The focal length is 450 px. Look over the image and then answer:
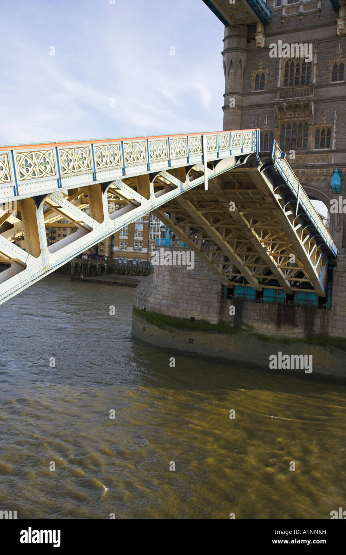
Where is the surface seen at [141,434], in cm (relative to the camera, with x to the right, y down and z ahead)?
(-85, 427, 1236)

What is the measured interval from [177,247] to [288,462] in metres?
13.0

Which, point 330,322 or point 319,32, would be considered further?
point 319,32

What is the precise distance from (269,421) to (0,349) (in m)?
11.4

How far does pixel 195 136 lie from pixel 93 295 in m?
31.6

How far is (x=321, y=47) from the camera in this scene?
81.2 feet

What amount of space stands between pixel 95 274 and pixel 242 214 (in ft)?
154

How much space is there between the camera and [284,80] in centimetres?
2583

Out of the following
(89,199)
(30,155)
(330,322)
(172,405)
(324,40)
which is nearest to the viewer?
(30,155)

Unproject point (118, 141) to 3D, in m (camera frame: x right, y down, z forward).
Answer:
(-1.02, -2.54, 8.45)

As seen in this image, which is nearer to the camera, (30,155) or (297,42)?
(30,155)

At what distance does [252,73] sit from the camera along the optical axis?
26.7 metres

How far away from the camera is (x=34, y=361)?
18.0 m

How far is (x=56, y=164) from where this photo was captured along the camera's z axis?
6.86 metres

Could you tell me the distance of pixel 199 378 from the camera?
1772cm

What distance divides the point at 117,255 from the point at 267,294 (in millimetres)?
48510

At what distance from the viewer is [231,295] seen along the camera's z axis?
21094 mm

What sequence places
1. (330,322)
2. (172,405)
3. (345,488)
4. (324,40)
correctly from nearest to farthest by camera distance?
(345,488), (172,405), (330,322), (324,40)

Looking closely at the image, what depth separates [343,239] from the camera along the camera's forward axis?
2400cm

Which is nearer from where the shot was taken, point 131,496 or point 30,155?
point 30,155

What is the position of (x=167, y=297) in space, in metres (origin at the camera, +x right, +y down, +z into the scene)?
(-0.30, 0.99, 22.67)

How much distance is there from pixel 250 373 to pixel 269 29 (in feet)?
64.6

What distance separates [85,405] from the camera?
14008 millimetres
